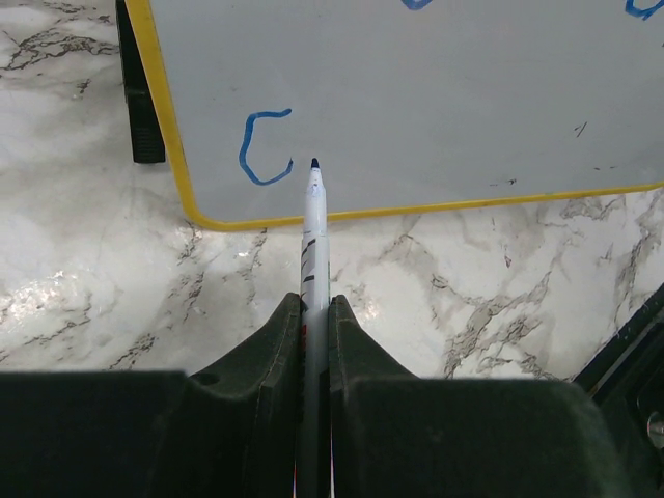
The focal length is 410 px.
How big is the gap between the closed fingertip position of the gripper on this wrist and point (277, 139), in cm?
6.6

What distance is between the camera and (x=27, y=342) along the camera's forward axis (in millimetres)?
158

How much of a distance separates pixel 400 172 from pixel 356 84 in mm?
57

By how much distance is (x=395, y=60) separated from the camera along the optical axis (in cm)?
14.0

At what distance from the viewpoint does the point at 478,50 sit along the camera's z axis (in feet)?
0.47

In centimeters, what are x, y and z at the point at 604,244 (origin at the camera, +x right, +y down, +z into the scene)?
(23.9, -0.9, 35.6)

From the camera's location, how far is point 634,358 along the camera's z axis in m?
0.35

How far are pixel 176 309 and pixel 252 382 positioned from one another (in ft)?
0.41

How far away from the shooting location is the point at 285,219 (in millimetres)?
203

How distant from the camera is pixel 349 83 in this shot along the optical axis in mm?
144

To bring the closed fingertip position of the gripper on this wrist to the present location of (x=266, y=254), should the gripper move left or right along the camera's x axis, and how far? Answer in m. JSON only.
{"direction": "left", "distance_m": 0.029}

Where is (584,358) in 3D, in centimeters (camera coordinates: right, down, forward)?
(19.9, 8.3, 32.0)

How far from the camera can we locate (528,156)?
0.20 m

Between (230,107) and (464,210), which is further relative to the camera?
(464,210)

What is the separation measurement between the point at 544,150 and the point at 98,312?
0.724 ft

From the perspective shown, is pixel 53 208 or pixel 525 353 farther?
pixel 525 353

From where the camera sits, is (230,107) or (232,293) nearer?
(230,107)

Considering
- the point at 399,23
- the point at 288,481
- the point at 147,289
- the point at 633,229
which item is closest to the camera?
the point at 288,481

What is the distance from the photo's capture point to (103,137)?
18.1 cm

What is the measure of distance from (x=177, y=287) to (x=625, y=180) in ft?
0.85

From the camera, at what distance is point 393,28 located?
0.426ft

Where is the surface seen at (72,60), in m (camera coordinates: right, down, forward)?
(-0.117, -0.086, 0.179)

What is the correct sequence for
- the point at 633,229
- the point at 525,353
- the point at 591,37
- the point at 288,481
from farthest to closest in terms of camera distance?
the point at 633,229 > the point at 525,353 > the point at 591,37 > the point at 288,481

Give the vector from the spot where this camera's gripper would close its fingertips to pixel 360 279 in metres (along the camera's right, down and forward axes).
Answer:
(0.021, -0.004, 0.084)

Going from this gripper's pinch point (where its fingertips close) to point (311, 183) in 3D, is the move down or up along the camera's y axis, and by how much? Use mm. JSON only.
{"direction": "up", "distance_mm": 45}

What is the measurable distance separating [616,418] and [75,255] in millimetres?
397

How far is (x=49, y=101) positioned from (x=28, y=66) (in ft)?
0.05
